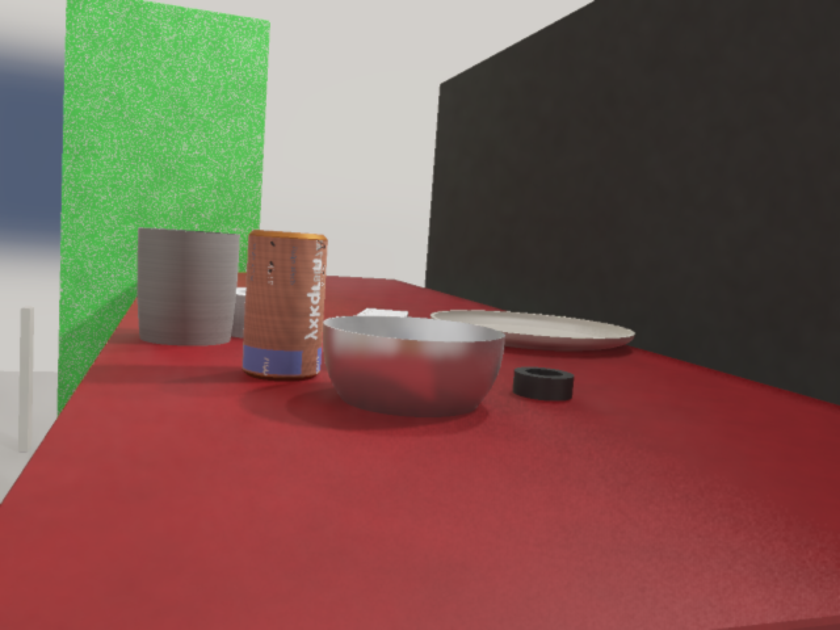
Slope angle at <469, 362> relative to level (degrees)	85 deg
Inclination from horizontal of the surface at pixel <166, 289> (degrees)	88 deg
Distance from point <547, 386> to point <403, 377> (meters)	0.157 meters
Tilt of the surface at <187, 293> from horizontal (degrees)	88 deg
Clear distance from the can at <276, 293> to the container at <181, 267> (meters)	0.117 meters
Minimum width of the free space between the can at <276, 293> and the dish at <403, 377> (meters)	0.025 meters
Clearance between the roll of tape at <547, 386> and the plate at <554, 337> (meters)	0.202 meters
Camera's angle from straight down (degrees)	84 deg
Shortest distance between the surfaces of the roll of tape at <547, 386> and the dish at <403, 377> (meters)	0.037 meters
